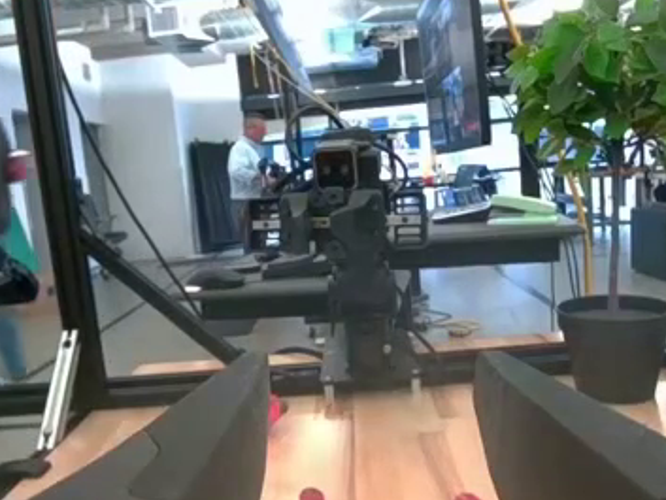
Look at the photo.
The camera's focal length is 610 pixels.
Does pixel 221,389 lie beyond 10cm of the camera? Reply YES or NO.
NO
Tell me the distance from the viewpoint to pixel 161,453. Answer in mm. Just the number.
66
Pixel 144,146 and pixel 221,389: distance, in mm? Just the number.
5602
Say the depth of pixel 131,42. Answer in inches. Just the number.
208.0
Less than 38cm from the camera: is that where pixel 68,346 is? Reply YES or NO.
NO
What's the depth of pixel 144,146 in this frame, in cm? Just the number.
536.3
